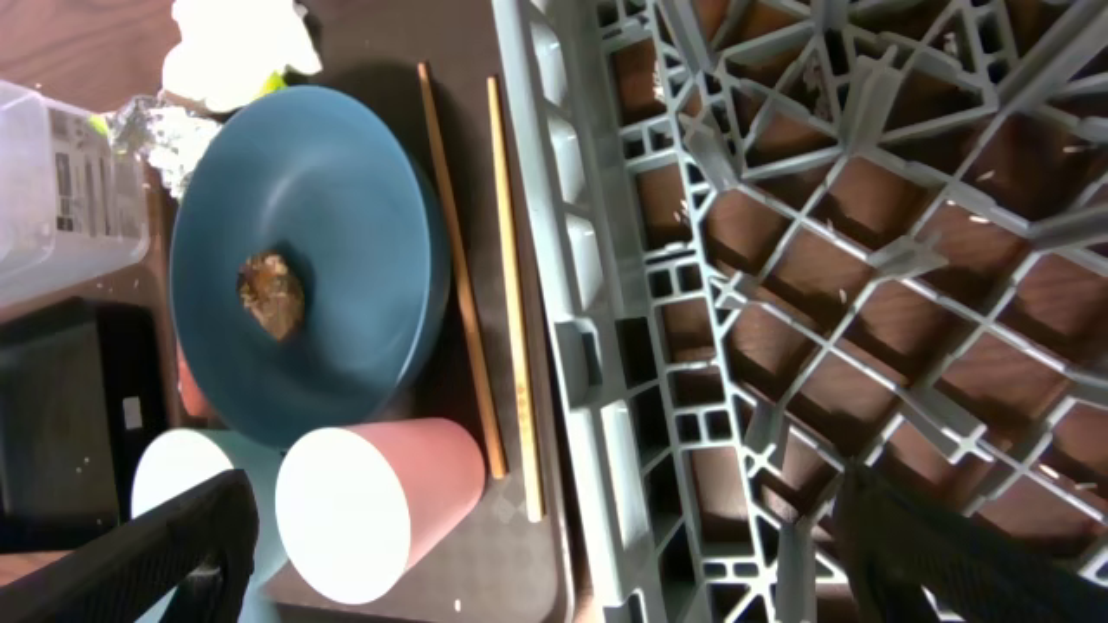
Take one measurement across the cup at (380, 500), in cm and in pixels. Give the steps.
True span ≈ 7.3 cm
Opposite edges: (315, 431), (428, 551)
Span in the image = √((428 - 315)² + (551 - 431)²) = 165 px
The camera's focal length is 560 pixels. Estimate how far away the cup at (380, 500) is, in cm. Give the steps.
Distance from the camera = focal length × true span / span in the image = 560 × 7.3 / 165 = 24.8 cm
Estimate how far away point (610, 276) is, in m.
0.223
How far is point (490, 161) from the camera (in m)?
0.312
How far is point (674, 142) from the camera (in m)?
0.257
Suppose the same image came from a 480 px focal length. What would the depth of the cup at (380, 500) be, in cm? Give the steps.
Distance from the camera = focal length × true span / span in the image = 480 × 7.3 / 165 = 21.2 cm
